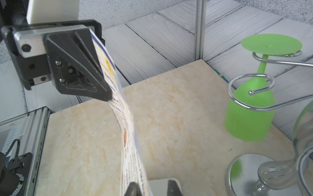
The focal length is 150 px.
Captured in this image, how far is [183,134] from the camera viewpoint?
47.2 cm

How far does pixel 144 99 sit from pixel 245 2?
1.406 feet

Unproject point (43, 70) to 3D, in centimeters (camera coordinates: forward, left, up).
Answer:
(15.9, 11.9, 2.7)

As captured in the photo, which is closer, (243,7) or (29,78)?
(29,78)

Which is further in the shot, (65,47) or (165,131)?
(165,131)

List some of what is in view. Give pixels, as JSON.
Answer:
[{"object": "sheet", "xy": [126, 131]}]

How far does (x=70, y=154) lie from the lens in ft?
1.577

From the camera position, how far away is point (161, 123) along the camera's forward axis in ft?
1.670

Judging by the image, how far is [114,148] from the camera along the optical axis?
1.550ft

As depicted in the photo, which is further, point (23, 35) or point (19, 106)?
point (19, 106)

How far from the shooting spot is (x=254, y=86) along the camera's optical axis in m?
0.260

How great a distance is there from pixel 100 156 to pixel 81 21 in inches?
15.23

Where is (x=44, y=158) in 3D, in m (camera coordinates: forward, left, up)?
(0.488, 0.365, -0.181)

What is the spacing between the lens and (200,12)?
1.970 feet

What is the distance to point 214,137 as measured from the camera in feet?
1.483

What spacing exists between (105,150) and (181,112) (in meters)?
0.270

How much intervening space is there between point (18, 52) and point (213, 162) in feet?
1.424

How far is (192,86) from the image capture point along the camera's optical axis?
0.602 meters
